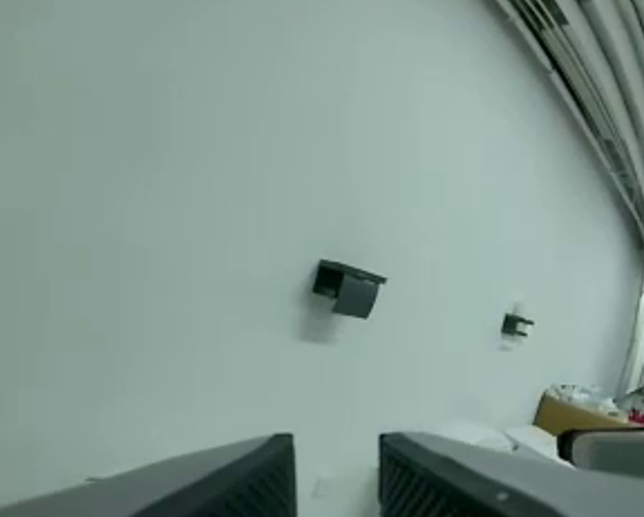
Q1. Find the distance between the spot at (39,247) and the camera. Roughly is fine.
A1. Approximately 23 inches.

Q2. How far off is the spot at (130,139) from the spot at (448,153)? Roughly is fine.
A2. Somewhere around 42 inches.

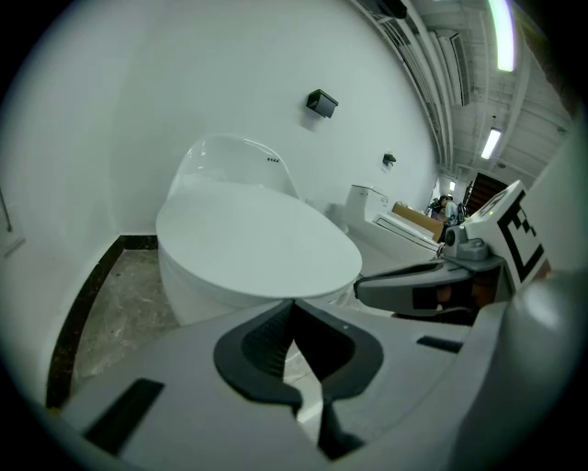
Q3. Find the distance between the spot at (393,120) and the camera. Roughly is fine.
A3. Approximately 45 inches.

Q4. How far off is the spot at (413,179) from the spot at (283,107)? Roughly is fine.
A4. Somewhere around 110 inches.

